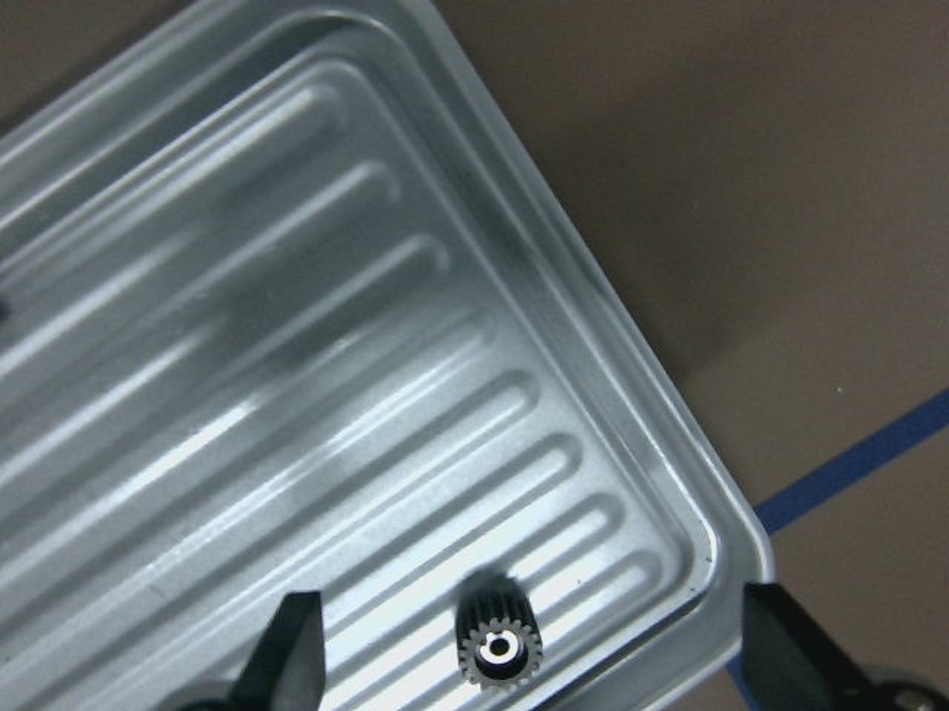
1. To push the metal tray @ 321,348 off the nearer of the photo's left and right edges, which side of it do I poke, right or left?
Right.
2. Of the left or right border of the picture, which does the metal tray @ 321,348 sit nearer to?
Left.
